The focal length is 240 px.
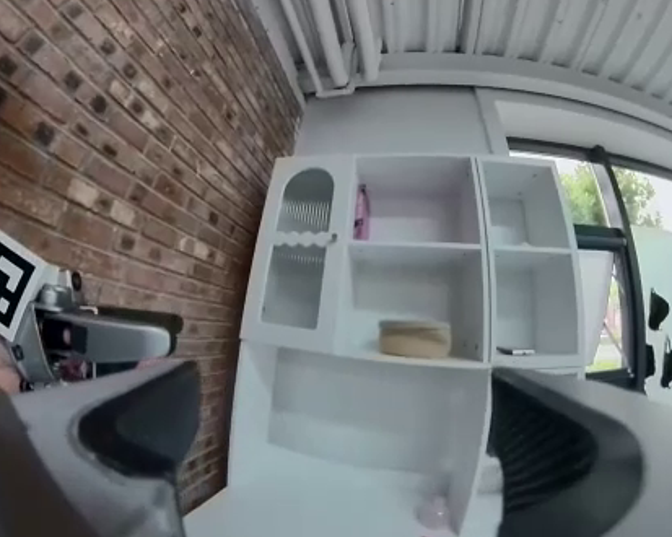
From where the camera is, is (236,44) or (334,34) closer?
(236,44)

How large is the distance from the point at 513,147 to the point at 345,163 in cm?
126.0

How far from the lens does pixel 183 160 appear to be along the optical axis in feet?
1.92

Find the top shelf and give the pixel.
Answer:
[422, 238]

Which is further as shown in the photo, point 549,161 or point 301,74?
point 301,74

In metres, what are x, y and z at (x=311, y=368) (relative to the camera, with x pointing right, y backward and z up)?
(-0.102, -0.983, -0.413)

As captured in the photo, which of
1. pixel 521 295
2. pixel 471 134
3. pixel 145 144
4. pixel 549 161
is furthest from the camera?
pixel 471 134

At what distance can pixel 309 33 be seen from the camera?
99.7cm

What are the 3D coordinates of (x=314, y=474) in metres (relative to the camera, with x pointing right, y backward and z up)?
(-0.092, -0.838, -0.829)

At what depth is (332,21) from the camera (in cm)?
73.1

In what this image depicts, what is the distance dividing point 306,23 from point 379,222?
114.0cm

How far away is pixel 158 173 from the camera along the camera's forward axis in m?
0.52

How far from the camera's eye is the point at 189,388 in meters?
0.07

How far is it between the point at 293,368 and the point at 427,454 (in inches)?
25.07

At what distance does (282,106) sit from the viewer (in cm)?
104.3

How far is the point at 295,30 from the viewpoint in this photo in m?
0.76

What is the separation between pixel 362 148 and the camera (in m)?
1.15

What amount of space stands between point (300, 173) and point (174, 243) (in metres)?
0.46
